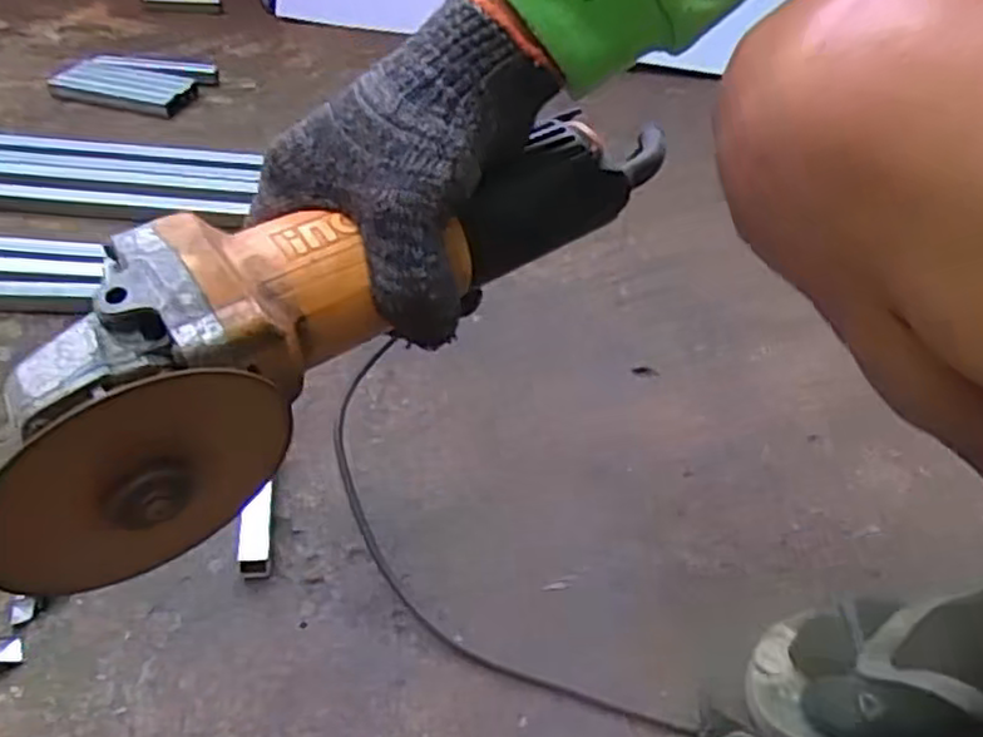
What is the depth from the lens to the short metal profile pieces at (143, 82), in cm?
110.8
